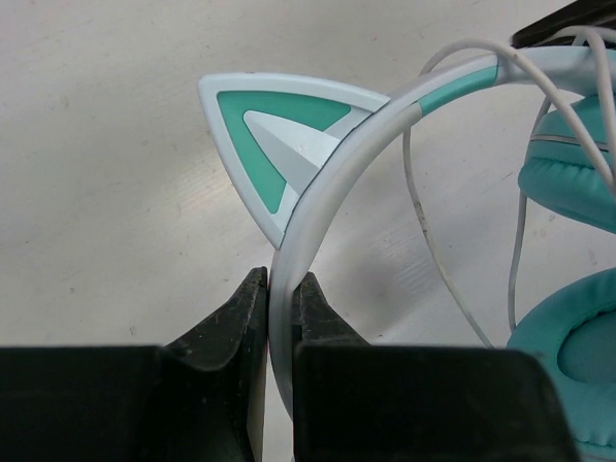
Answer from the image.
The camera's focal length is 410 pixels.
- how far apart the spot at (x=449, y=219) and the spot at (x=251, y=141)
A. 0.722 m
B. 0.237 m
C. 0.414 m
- B.
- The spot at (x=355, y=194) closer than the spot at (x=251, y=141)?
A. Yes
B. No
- B.
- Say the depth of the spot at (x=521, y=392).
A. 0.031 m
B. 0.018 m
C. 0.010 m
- A.
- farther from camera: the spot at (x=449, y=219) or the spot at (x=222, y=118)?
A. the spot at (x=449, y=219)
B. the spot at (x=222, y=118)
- A.
